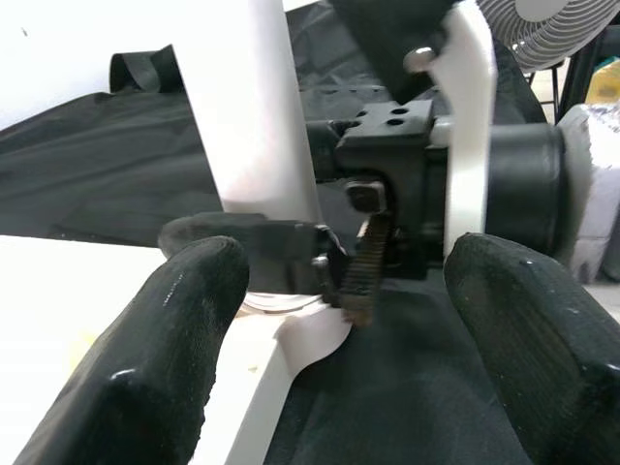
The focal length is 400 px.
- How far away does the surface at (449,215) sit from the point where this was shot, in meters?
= 0.106
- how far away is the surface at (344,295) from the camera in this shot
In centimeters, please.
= 10.4
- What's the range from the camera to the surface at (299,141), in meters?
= 0.130
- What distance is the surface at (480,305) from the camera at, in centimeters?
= 8.4
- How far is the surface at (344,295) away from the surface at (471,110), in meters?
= 0.055
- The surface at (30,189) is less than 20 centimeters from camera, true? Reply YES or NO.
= NO
